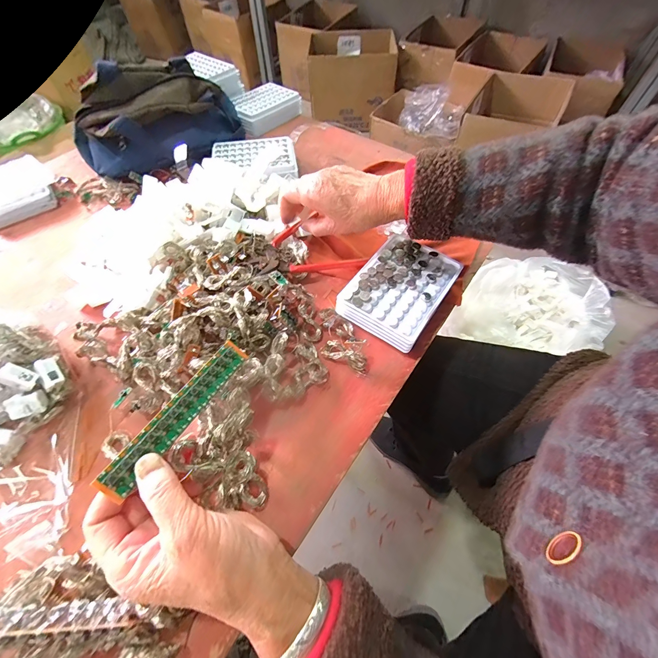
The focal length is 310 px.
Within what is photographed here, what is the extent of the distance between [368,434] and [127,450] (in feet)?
0.625

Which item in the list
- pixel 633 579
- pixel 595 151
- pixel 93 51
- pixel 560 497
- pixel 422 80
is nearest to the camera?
pixel 633 579

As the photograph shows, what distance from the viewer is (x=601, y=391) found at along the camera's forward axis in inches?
7.65

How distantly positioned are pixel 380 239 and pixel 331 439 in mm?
269

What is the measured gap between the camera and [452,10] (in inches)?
54.05

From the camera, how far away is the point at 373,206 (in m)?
0.331

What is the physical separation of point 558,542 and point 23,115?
2.273 m

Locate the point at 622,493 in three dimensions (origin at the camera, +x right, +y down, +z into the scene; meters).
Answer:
(0.167, 0.093, 0.178)

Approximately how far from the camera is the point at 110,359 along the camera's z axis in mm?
320

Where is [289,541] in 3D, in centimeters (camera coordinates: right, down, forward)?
(-3.1, 17.0, 24.9)

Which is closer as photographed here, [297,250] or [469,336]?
[297,250]

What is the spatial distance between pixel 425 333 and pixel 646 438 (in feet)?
0.646

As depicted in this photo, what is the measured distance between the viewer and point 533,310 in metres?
0.835

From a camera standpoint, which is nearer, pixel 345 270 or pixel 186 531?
pixel 186 531

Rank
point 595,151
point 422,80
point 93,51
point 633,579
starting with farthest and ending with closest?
point 93,51, point 422,80, point 595,151, point 633,579

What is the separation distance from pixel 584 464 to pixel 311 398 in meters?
0.211

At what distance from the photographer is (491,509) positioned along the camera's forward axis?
33.7 cm

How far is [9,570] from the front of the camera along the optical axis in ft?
0.788

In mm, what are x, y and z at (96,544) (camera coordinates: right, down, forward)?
(-140, 130, 188)

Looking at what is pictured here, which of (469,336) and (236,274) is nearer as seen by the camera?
(236,274)

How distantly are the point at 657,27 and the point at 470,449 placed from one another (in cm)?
228.5

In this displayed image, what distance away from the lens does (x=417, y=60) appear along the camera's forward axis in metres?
1.265

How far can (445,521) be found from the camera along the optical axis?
0.718 metres
